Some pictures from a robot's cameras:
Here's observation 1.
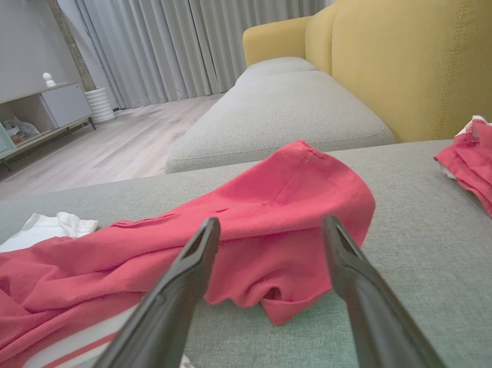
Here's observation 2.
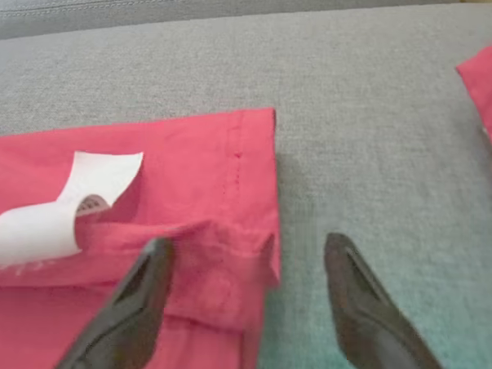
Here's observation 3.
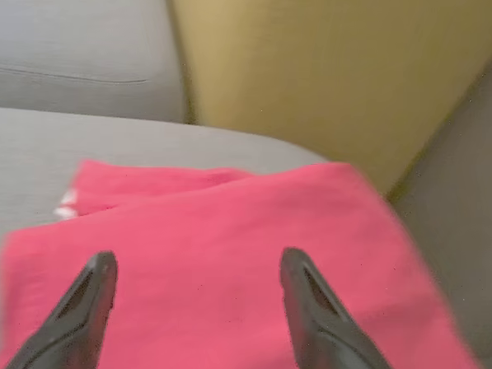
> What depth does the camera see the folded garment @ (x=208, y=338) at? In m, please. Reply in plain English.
0.14 m, roughly.
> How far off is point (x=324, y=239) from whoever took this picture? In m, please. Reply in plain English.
Depth: 0.18 m.
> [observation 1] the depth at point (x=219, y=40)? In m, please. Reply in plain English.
The depth is 3.32 m.
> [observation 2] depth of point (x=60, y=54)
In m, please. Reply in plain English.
I'd estimate 0.26 m.
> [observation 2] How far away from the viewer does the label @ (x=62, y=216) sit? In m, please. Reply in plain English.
I'd say 0.11 m.
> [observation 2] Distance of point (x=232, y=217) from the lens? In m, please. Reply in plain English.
0.12 m or so.
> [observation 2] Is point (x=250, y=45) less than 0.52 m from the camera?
yes
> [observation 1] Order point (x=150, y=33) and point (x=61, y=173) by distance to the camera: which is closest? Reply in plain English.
Point (x=61, y=173), I think.
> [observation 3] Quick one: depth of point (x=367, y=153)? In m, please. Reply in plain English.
About 0.55 m.
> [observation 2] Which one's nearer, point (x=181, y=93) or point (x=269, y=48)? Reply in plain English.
Looks like point (x=181, y=93).
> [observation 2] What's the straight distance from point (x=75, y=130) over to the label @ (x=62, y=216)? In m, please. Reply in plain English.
Somewhere around 0.06 m.
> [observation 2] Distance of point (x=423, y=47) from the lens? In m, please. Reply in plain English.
Its depth is about 0.22 m.
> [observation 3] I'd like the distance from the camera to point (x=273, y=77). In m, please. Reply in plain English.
Its depth is about 0.47 m.
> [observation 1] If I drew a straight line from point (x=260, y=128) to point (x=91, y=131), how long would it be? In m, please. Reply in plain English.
roughly 2.81 m
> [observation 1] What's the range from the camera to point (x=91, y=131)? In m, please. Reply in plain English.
I'd estimate 2.83 m.
